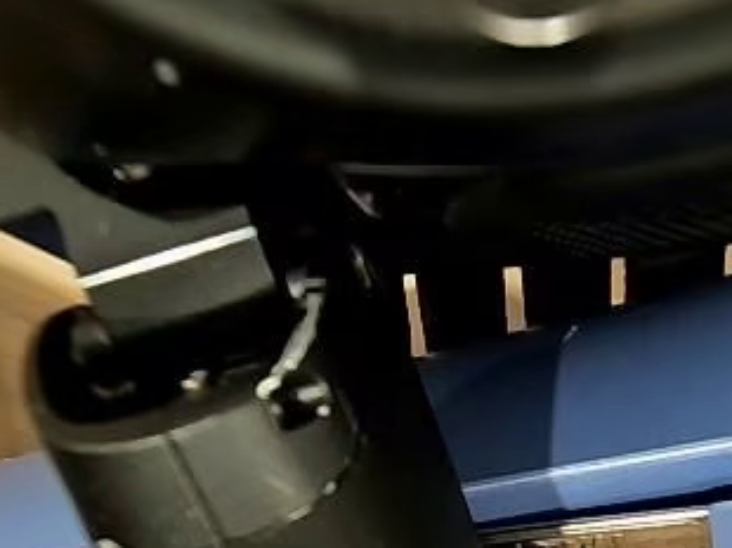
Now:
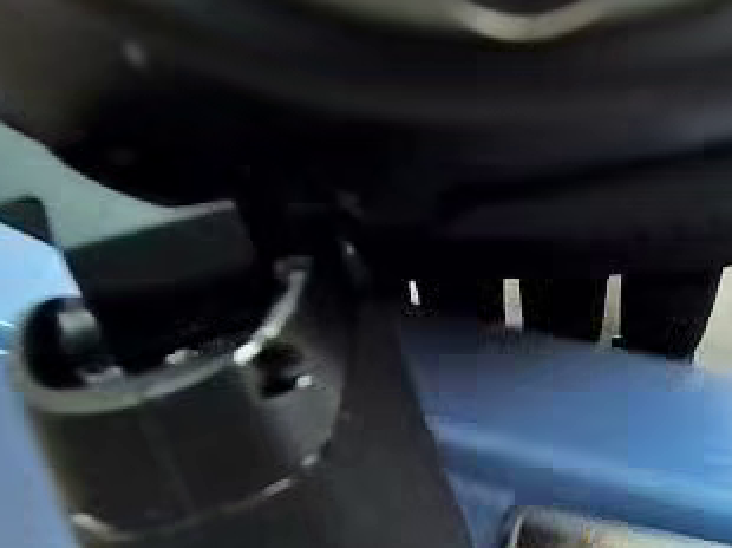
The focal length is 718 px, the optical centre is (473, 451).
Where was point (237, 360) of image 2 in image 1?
moved
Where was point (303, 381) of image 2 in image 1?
moved
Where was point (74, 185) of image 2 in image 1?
moved
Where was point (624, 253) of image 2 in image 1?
on the gripper
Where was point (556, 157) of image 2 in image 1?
on the gripper
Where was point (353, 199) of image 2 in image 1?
on the gripper
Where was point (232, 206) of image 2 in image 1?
on the gripper
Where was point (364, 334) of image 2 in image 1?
on the gripper
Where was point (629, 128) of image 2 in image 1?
on the gripper
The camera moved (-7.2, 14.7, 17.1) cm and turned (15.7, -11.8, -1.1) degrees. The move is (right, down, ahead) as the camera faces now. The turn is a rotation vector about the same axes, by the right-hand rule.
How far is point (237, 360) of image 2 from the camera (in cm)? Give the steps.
Match in image 1: it moved, so can't triangulate
Depth by eye ~ 5.3 cm
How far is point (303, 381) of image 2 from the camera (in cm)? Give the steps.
Match in image 1: it moved, so can't triangulate
Depth by eye ~ 5.6 cm
